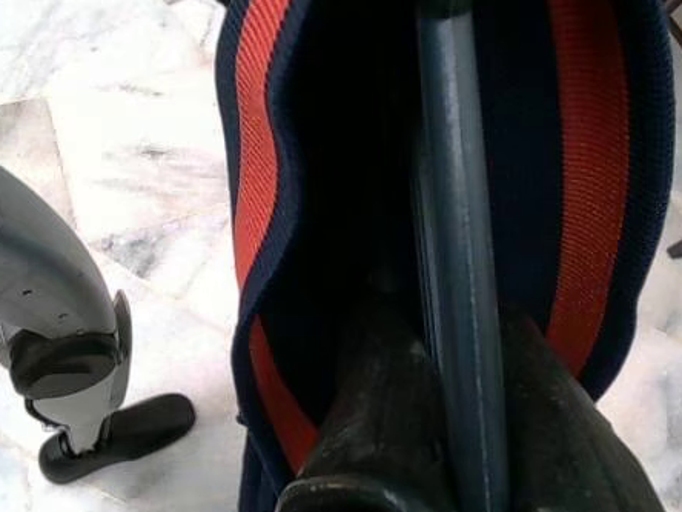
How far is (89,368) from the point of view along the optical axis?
47.0 centimetres

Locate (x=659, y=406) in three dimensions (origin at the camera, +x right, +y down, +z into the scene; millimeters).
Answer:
(467, 221, 873)

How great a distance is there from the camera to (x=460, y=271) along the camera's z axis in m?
0.065

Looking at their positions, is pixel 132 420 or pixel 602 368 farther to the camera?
pixel 132 420

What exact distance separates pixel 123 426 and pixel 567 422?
0.795 meters

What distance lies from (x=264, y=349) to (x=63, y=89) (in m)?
1.218

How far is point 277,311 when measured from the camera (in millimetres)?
96

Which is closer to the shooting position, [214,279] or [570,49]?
[570,49]

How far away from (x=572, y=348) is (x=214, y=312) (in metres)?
0.848

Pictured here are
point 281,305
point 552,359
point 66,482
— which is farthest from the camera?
point 66,482

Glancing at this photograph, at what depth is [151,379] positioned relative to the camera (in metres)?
0.853

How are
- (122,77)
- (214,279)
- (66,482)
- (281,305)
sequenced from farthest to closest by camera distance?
1. (122,77)
2. (214,279)
3. (66,482)
4. (281,305)

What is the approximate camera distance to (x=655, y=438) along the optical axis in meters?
0.845

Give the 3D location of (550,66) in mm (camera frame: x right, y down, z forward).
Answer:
(30, -27, 87)

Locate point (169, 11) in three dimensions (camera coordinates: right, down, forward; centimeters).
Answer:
(-35.1, -50.2, 131.5)

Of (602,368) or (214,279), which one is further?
(214,279)

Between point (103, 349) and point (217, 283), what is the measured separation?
0.482 m

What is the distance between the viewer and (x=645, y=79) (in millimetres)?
82

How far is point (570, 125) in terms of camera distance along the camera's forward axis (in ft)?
0.298

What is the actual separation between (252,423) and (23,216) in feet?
1.026

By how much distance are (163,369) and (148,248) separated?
0.693 ft

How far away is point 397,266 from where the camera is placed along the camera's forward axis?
9.1 centimetres

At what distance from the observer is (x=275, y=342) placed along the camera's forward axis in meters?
0.098
